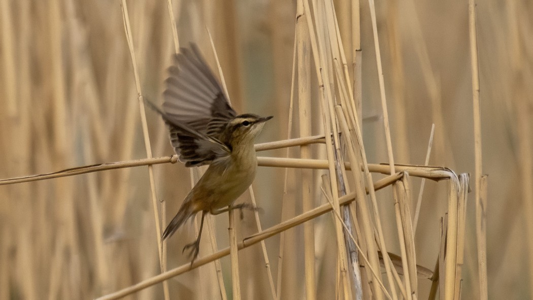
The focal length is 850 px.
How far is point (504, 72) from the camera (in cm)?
69.0
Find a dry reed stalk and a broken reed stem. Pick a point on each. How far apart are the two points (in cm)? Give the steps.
Dry reed stalk: pixel (350, 111), depth: about 48.2 cm
Broken reed stem: pixel (422, 184), depth: about 57.4 cm
Offset in the image plane: about 7.3 cm
Depth offset = 57.4 - 48.2 = 9.2 cm
Distance = sqrt(offset in the image plane^2 + depth offset^2) = sqrt(7.3^2 + 9.2^2) = 11.7 cm
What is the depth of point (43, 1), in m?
0.647
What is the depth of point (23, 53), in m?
0.645
